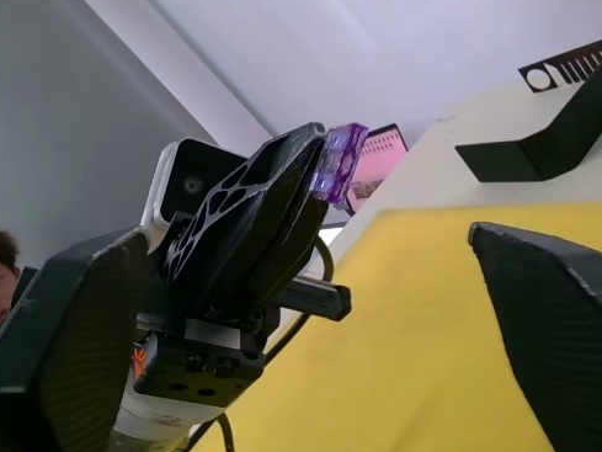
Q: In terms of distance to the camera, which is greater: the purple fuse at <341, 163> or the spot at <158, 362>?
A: spot at <158, 362>
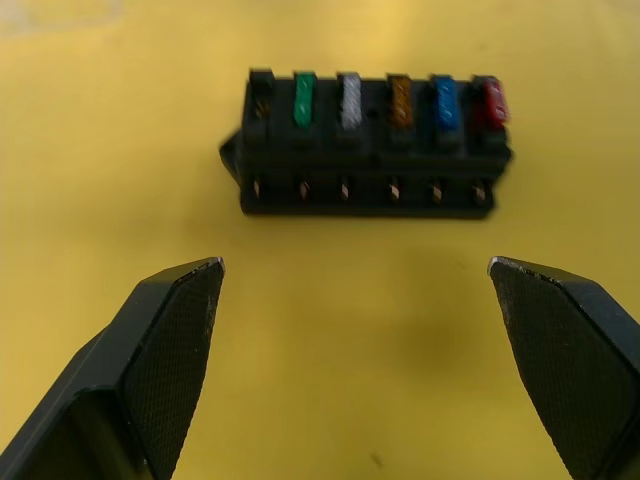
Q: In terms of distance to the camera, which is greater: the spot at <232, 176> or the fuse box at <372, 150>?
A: spot at <232, 176>
